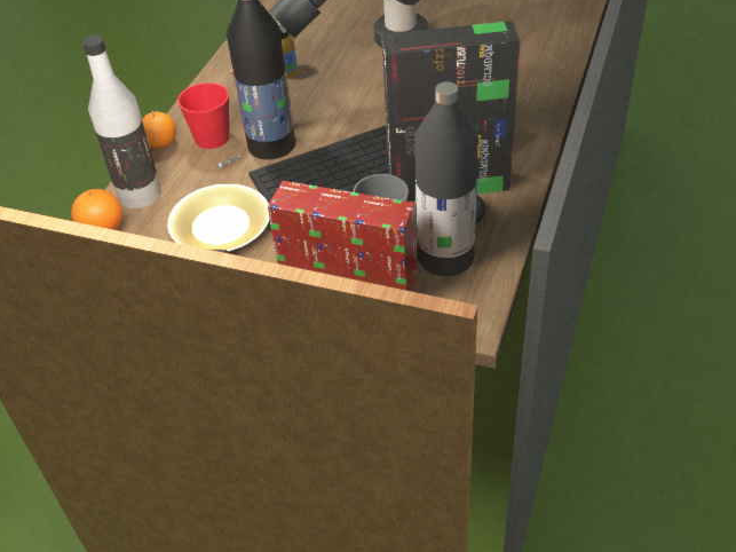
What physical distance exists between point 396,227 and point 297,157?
0.405 m

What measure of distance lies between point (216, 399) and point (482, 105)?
59.7cm

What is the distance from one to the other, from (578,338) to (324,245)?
3.712 ft

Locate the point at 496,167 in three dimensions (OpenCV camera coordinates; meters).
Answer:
(0.209, -0.177, 1.496)

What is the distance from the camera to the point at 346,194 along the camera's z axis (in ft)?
4.319

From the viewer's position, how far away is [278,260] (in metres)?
1.384

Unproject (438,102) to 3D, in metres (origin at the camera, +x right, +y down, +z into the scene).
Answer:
(0.094, -0.230, 1.216)

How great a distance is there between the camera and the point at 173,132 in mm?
1649

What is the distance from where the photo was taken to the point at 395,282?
4.383 ft

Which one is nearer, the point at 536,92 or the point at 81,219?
the point at 81,219

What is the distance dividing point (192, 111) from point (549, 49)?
0.726 m

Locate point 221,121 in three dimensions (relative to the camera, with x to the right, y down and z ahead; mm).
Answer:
(-260, -273, 1626)

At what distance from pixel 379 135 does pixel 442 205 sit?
1.237ft

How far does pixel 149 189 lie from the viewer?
154.4 cm

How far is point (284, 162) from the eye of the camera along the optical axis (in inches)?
62.85

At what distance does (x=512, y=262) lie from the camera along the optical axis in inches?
55.75

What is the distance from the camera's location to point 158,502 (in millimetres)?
1528

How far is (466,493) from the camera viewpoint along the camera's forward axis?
3.897 feet

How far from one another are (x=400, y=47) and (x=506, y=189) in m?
0.329
